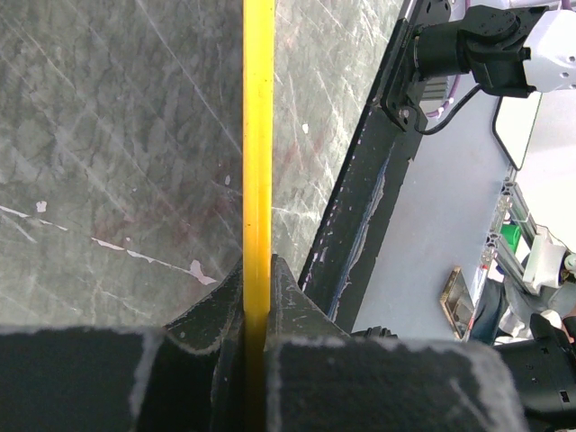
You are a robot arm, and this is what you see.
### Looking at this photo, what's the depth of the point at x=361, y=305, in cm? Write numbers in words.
fifty-one centimetres

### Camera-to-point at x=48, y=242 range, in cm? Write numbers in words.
twenty-five centimetres

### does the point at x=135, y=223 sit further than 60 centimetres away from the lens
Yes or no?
no

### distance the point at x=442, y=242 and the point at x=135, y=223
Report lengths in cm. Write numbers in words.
fifty-three centimetres

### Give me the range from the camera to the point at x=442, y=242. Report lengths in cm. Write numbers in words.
sixty-six centimetres

